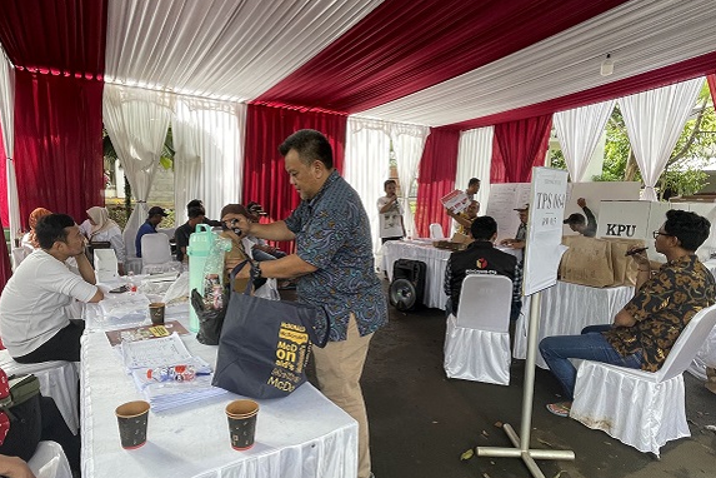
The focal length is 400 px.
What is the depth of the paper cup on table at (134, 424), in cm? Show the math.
Opposite edges: (132, 400), (132, 449)
Real span ≈ 12.1 cm
Span in pixels = 449 - 400 = 49 px
Distance from the camera = focal length × real span / span in pixels = 400 × 12.1 / 49 = 98.8 cm
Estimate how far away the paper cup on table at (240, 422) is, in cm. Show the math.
Opposite edges: (241, 399), (241, 451)
Real span ≈ 13.1 cm
Span in pixels = 451 - 399 = 52 px
Distance from the camera = focal length × real span / span in pixels = 400 × 13.1 / 52 = 100.8 cm
